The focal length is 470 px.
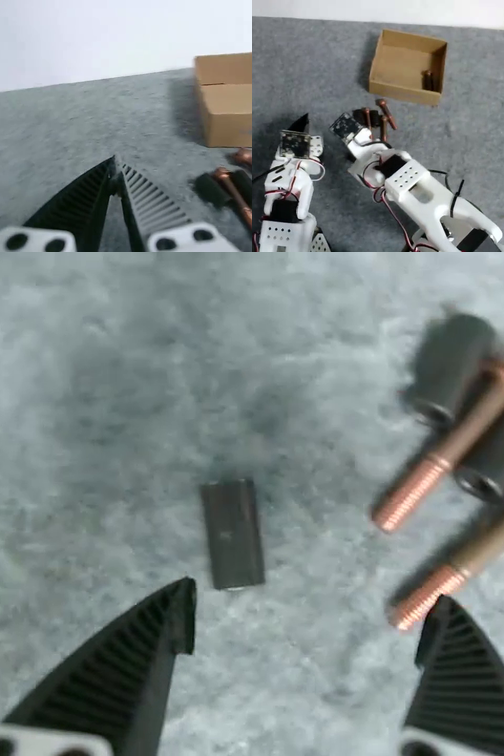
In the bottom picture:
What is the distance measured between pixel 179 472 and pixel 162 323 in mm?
50

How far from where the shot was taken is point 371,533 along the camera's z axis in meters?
0.160

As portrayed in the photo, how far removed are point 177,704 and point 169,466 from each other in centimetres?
7.7

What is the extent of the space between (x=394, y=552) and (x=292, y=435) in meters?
0.052

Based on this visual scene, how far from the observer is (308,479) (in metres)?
0.159

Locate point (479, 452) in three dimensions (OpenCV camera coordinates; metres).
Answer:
(0.071, -0.016, 0.152)

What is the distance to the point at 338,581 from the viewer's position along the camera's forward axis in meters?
0.158

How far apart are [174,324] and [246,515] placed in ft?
0.224

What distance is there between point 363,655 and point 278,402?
0.088 meters

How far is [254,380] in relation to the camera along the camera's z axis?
0.518 feet

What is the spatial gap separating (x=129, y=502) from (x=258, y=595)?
0.171 feet

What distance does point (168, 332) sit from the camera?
156mm

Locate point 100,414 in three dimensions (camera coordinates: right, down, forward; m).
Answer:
(-0.049, -0.029, 0.153)

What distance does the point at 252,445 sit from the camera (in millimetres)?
157

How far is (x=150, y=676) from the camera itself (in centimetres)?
9.4

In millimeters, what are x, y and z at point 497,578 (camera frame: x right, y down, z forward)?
(82, 25, 163)

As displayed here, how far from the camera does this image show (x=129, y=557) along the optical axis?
15.2cm

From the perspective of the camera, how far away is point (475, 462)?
0.498 ft
